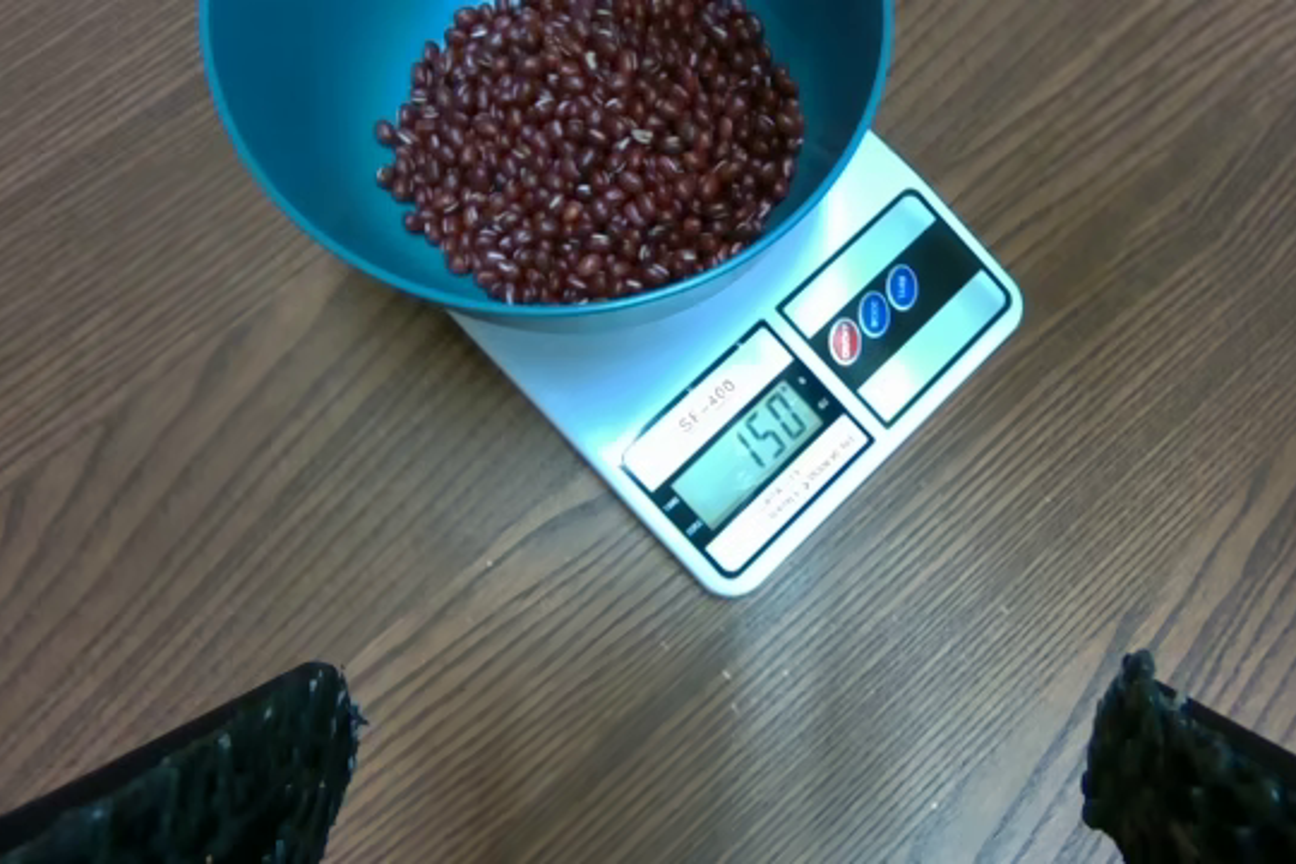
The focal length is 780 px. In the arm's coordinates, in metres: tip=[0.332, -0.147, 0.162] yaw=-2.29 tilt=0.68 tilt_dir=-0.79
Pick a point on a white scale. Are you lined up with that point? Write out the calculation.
White scale: pixel (735, 409)
Spot straight below the gripper: (705, 647)
Gap right in the image ≈ 0.009 m
Gap up in the image ≈ 0.077 m
Image right, in the arm's axes = (cos(yaw), sin(yaw)) = (cos(-2.29), sin(-2.29)) = (-0.659, -0.752)
Image up, in the arm's axes = (-sin(yaw), cos(yaw)) = (0.752, -0.659)
Move = gap right · image right + gap up · image up = 0.009 · (-0.659, -0.752) + 0.077 · (0.752, -0.659) = (0.052, -0.058) m
Target = tip + move = (0.332, -0.147) + (0.052, -0.058) = (0.384, -0.205) m
Length of the move = √(0.052² + (-0.058)²) = 0.078 m
Lined up (within 0.02 m)? 0.078 ≥ 0.02, so no
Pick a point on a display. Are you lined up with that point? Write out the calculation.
Display: pixel (745, 457)
Spot straight below the gripper: (705, 647)
Gap right in the image ≈ 0.012 m
Gap up in the image ≈ 0.062 m
Image right, in the arm's axes = (cos(yaw), sin(yaw)) = (cos(-2.29), sin(-2.29)) = (-0.659, -0.752)
Image up, in the arm's axes = (-sin(yaw), cos(yaw)) = (0.752, -0.659)
Move = gap right · image right + gap up · image up = 0.012 · (-0.659, -0.752) + 0.062 · (0.752, -0.659) = (0.039, -0.050) m
Target = tip + move = (0.332, -0.147) + (0.039, -0.050) = (0.371, -0.197) m
Length of the move = √(0.039² + (-0.050)²) = 0.063 m
Lined up (within 0.02 m)? 0.063 ≥ 0.02, so no
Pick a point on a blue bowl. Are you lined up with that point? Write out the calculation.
Blue bowl: pixel (308, 58)
Spot straight below the gripper: (705, 647)
Gap right in the image ≈ -0.113 m
Gap up in the image ≈ 0.160 m
Image right, in the arm's axes = (cos(yaw), sin(yaw)) = (cos(-2.29), sin(-2.29)) = (-0.659, -0.752)
Image up, in the arm's axes = (-sin(yaw), cos(yaw)) = (0.752, -0.659)
Move = gap right · image right + gap up · image up = -0.113 · (-0.659, -0.752) + 0.160 · (0.752, -0.659) = (0.195, -0.020) m
Target = tip + move = (0.332, -0.147) + (0.195, -0.020) = (0.527, -0.167) m
Length of the move = √(0.195² + (-0.020)²) = 0.196 m
Lined up (within 0.02 m)? 0.196 ≥ 0.02, so no
